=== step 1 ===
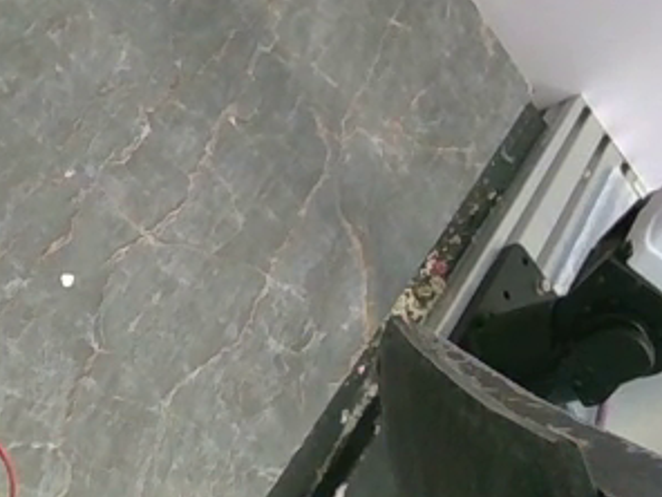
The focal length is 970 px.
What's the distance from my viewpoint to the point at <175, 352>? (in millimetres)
479
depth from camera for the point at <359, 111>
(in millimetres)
646
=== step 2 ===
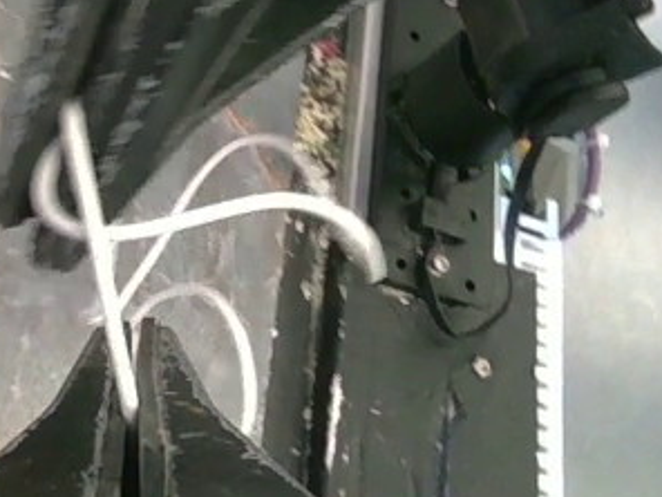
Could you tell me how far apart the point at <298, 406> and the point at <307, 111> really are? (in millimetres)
158
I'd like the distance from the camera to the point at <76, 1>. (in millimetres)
105
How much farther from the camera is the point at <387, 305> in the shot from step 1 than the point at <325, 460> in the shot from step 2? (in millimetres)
159
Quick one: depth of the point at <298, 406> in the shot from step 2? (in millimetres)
457
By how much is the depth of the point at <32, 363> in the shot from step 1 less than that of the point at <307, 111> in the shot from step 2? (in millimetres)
98
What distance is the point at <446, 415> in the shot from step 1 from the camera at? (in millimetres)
122
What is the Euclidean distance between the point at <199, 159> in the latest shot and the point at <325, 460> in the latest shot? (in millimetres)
154
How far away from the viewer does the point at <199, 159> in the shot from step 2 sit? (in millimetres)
470
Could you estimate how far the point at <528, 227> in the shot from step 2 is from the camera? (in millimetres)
557
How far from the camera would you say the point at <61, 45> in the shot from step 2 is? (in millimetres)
107
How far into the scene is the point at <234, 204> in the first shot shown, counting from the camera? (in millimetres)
537
